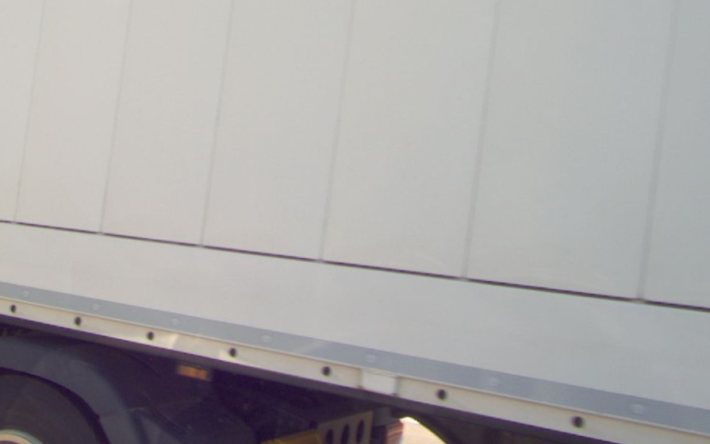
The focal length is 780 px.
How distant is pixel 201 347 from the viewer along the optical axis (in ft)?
7.49

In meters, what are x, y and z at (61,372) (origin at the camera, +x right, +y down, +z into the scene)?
(-1.09, 0.54, 2.76)

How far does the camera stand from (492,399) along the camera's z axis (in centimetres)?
198

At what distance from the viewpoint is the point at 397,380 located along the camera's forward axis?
81.3 inches

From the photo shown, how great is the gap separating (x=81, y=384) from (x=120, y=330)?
0.68 metres

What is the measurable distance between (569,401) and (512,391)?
0.41 ft

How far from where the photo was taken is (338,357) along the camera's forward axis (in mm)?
2129

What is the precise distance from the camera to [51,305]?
254 centimetres

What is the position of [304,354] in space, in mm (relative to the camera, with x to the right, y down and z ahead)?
(-138, 347, 2129)

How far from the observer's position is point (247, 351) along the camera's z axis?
2181 millimetres

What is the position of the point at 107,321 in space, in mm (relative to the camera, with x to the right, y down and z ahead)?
(-801, 309, 2445)

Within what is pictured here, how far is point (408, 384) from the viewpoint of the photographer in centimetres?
206

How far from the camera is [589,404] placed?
206cm

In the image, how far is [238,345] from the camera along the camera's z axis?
2.21 meters

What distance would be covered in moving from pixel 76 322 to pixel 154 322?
1.04 feet

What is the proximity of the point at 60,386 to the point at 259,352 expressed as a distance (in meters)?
1.14
